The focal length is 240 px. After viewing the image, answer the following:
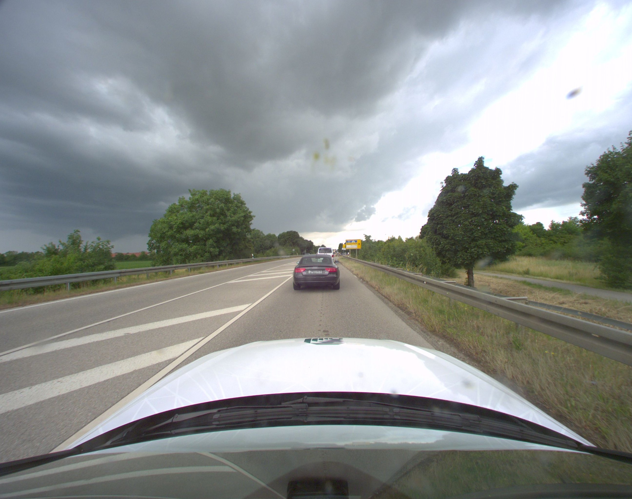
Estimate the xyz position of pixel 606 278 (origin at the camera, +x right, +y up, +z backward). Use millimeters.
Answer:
(18130, -1929, -14991)

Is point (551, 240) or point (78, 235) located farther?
point (551, 240)

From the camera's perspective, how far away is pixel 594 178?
46.9 ft

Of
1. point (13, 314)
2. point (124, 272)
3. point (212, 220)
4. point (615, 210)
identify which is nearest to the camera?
point (13, 314)

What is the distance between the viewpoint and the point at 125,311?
20.3 feet

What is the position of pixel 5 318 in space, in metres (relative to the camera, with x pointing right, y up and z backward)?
(-7.56, -1.67, -5.67)

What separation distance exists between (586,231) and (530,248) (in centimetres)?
4068

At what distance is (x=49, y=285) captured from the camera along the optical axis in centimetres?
820

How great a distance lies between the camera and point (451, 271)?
3003cm

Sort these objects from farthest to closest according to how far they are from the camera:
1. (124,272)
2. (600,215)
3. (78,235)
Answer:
1. (600,215)
2. (78,235)
3. (124,272)

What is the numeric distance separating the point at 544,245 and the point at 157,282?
205 feet

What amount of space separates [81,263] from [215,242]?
1699 centimetres

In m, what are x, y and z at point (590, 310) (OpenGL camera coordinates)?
(10.31, -2.35, -9.04)

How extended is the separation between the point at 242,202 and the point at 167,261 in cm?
1108

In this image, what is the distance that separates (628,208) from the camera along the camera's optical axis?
1201cm

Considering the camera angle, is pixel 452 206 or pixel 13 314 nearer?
pixel 13 314

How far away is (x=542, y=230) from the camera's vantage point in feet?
183

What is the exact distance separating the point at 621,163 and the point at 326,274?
693 inches

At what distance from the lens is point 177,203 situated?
2884cm

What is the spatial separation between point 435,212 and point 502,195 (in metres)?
3.69

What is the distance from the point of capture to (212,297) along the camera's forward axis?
8004 mm

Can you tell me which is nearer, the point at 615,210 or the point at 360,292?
the point at 360,292

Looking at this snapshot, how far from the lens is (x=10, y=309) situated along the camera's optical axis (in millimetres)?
6523
